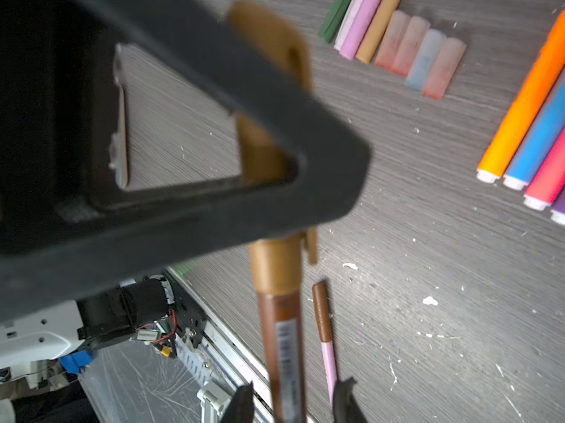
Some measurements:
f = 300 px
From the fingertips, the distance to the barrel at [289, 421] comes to 1.0 cm.
